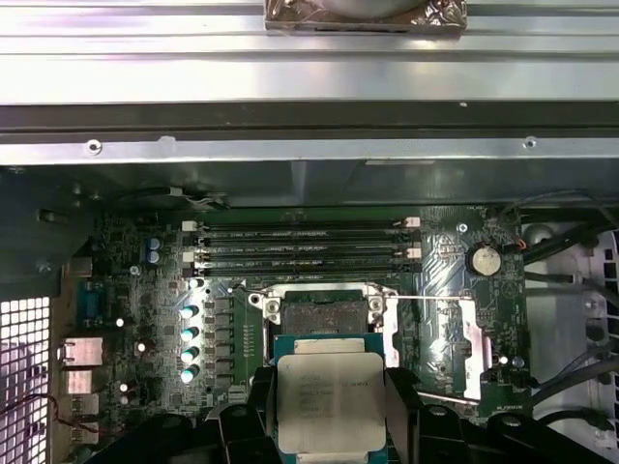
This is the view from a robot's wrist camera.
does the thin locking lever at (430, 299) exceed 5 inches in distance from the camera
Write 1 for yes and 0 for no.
1
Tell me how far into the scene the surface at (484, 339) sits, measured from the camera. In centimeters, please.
21.3 centimeters or so.
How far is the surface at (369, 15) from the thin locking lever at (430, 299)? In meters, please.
I get 0.219 meters.
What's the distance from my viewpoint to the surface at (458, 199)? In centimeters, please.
About 26.2 centimeters.
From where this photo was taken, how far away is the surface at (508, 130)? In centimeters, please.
About 12.3 centimeters from the camera.
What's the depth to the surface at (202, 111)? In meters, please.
It's 0.120 meters away.
